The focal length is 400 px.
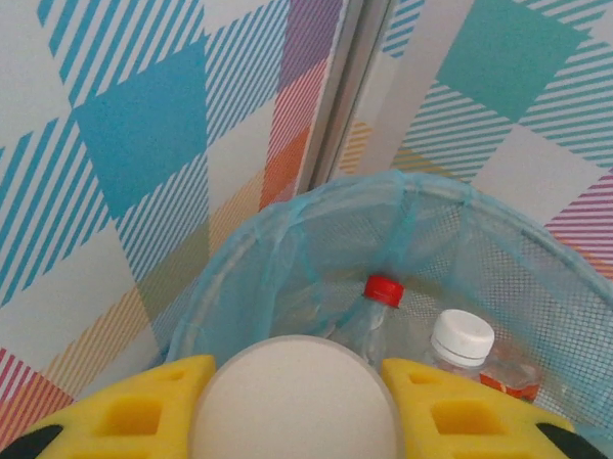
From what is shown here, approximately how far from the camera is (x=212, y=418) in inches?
2.79

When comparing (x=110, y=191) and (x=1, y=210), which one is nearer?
(x=1, y=210)

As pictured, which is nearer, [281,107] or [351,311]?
[351,311]

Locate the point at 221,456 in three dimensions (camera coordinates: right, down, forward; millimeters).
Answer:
(-14, 39, 68)

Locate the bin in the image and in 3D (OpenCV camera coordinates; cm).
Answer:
[383, 183], at (4.7, -2.8, 24.9)

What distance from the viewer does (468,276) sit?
29.5 centimetres

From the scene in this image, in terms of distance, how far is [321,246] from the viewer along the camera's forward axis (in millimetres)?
272

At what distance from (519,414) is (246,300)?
0.555ft

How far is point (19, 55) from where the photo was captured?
0.462 feet

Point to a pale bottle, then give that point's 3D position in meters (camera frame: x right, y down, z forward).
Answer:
(296, 417), at (-0.002, 0.034, 0.072)

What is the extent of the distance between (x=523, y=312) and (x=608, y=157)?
0.587ft

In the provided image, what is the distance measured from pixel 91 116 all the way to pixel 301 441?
0.18 m

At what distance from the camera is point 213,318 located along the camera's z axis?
194 mm

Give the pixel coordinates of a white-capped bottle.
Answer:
(461,341)

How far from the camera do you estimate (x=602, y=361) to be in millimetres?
240

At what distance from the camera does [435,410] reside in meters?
0.07

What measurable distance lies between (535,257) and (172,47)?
25.0 centimetres

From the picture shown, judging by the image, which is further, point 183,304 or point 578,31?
point 183,304

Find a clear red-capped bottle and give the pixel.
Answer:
[379, 315]

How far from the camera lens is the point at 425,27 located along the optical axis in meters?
0.37

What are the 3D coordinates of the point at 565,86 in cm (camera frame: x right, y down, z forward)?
(21.4, -11.9, 33.6)

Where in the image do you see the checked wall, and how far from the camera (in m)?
[126,135], 0.212 m
